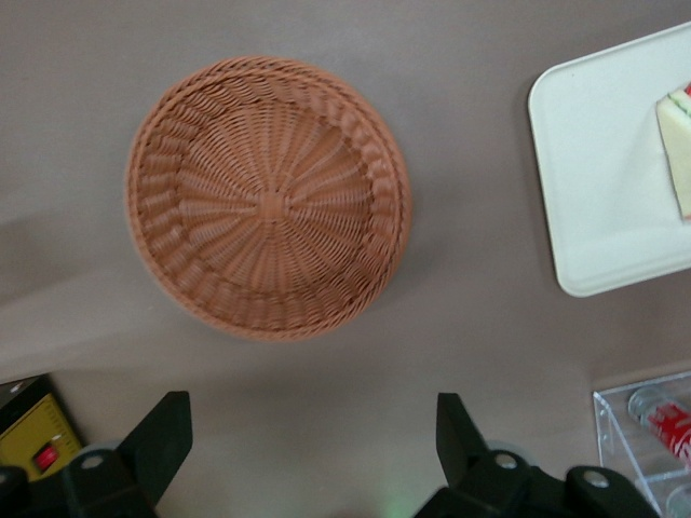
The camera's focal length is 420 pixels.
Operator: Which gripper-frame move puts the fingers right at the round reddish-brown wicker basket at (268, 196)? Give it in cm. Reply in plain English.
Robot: To get to the round reddish-brown wicker basket at (268, 196): 7.5 cm left, 7.6 cm up and 32.0 cm forward.
